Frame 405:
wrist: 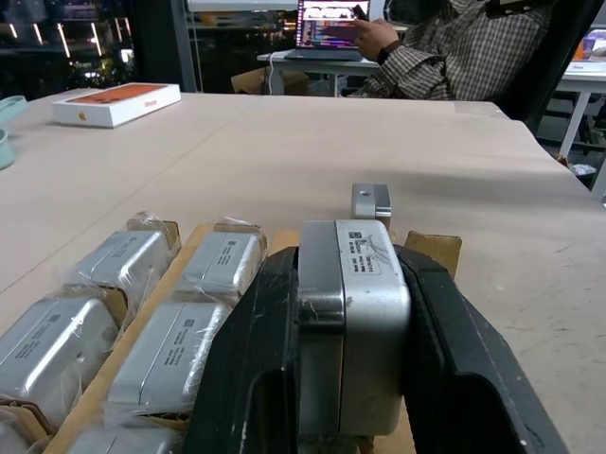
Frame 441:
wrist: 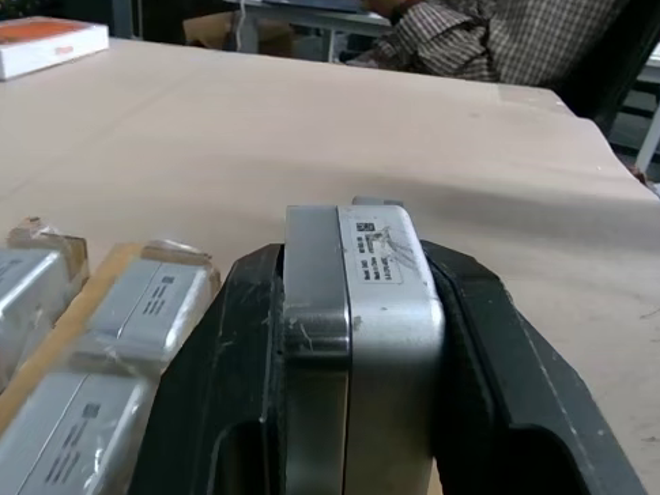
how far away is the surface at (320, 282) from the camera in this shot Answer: 0.076 meters
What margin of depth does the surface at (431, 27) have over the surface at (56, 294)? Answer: 0.702 meters
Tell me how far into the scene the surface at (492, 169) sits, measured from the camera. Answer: 0.389 meters
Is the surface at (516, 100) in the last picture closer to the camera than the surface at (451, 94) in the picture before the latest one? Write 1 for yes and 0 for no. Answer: 1
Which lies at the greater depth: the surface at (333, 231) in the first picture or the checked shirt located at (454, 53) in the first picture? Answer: the checked shirt located at (454, 53) in the first picture
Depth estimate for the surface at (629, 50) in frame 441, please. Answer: 0.809 meters
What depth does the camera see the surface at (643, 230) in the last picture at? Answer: 0.327 meters
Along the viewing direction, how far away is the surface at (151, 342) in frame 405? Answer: 0.113 meters
